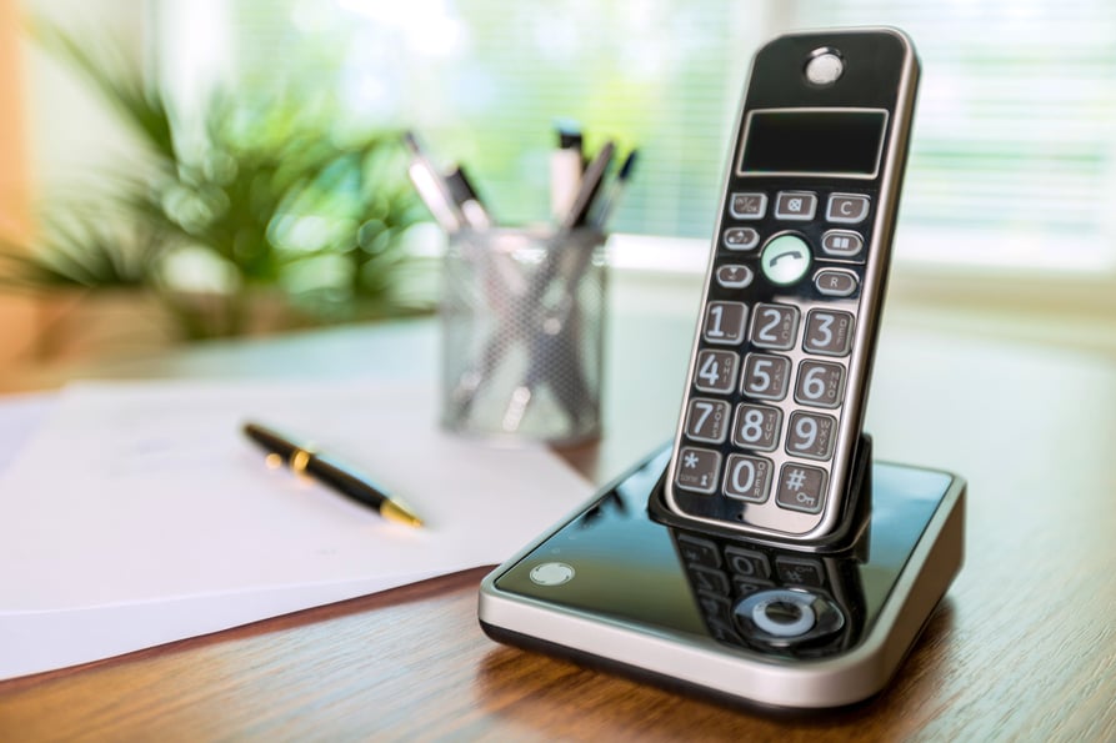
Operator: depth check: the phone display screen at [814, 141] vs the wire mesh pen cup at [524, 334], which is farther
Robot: the wire mesh pen cup
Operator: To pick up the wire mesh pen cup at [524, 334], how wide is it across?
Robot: approximately 8.8 cm
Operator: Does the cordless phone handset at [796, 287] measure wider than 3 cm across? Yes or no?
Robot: yes
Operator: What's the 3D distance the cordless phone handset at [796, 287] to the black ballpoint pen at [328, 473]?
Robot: approximately 18.4 cm
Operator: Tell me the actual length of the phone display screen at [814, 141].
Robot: approximately 4.5 cm
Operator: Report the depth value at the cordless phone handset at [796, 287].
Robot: approximately 49.3 cm
